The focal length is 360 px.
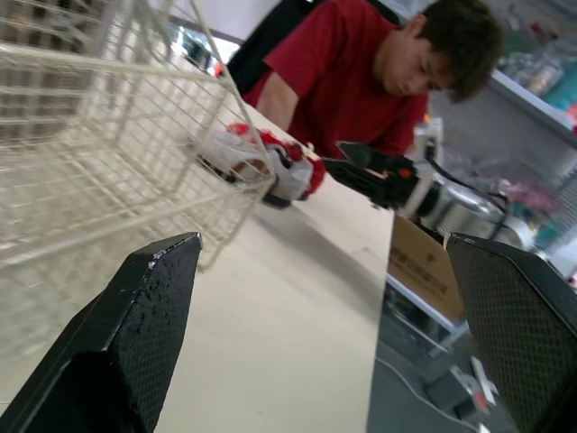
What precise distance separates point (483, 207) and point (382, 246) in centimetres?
17.9

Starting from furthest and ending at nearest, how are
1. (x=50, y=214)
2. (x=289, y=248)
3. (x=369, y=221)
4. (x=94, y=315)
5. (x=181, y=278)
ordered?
(x=369, y=221)
(x=289, y=248)
(x=50, y=214)
(x=181, y=278)
(x=94, y=315)

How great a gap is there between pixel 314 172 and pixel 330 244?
0.323 ft

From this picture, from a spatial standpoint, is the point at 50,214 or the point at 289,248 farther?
the point at 289,248

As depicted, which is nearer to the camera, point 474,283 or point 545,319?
point 545,319

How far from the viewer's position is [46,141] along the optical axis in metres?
0.293

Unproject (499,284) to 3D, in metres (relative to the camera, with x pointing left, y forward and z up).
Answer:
(-0.045, 0.076, -0.015)

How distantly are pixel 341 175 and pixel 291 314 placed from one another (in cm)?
21.3

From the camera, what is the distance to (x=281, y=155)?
0.441 meters

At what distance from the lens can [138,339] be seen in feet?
0.209

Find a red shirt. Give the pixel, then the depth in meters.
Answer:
[361, 80], 0.929 meters

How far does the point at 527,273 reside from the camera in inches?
2.71

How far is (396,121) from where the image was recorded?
3.409ft

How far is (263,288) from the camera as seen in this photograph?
0.321 meters

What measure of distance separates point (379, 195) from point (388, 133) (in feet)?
2.271

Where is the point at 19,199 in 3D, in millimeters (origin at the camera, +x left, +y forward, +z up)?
(186, 239, 11)

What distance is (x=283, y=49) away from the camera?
2.896 feet

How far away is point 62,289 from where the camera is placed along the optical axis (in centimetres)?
20.9
